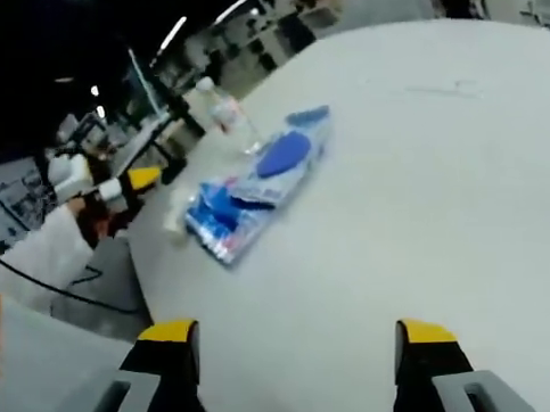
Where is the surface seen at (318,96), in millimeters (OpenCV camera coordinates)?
(93, -247, 494)

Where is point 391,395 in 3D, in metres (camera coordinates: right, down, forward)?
(0.087, 0.146, 0.126)

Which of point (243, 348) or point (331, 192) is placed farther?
point (331, 192)

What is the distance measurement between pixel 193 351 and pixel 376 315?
0.157m

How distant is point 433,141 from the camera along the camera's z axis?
9.89 inches

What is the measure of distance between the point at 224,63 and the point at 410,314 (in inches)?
196.58

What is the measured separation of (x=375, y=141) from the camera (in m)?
0.308

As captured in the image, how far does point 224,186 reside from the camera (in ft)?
1.250

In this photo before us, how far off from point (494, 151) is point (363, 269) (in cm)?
21.5

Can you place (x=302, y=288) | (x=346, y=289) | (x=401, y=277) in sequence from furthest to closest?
(x=302, y=288)
(x=346, y=289)
(x=401, y=277)

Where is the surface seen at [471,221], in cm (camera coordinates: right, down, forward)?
(18.5, 1.2, 17.1)

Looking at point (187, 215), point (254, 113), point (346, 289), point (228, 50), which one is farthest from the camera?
point (228, 50)

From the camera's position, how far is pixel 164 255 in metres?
0.423

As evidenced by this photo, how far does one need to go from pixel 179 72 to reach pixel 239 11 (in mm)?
1672

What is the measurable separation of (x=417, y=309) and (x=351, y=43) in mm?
838

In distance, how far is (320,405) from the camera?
0.148 meters

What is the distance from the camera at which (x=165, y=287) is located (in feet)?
1.183

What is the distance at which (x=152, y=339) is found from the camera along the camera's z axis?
3.07 inches

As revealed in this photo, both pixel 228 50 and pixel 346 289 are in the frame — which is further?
pixel 228 50

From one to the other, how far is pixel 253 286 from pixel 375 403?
18.4 centimetres

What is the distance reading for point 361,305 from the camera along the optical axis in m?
0.190

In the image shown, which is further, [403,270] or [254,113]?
[254,113]

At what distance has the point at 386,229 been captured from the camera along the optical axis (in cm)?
22.2
